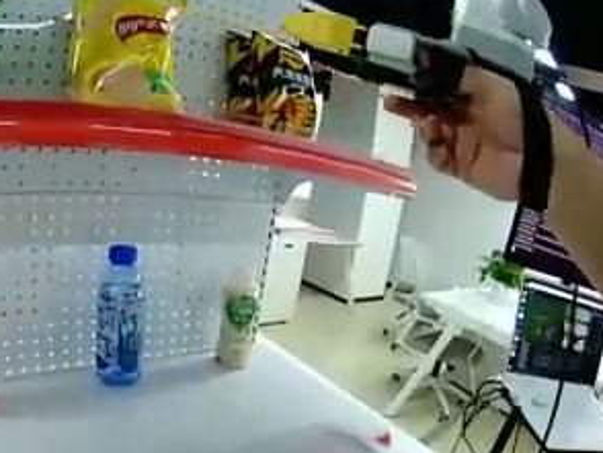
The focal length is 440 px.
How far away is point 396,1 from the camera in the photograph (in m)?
3.44

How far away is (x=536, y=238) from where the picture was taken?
783mm

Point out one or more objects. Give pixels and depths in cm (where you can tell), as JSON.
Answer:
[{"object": "clear blue-label water bottle", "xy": [119, 314]}, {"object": "pale small drink bottle", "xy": [238, 324], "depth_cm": 69.9}]

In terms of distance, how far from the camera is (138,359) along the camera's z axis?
58.6cm

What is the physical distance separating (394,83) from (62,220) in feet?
1.60

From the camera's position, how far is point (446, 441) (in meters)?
2.20

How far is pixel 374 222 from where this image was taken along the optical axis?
466.0cm

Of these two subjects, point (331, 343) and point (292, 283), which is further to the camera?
point (292, 283)

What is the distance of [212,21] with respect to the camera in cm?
67.1

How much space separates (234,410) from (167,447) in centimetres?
13.8

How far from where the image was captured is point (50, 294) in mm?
562

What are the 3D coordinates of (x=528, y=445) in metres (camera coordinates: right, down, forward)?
(1.618, 1.305, 2.358)

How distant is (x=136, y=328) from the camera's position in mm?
572

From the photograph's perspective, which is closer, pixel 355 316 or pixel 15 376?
pixel 15 376

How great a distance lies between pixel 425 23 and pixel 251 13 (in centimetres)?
359.5

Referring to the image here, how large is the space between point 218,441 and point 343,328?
3.42m

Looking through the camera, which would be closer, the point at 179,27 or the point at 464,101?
the point at 464,101

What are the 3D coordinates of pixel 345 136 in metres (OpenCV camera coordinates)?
(0.515, -1.013, 4.770)
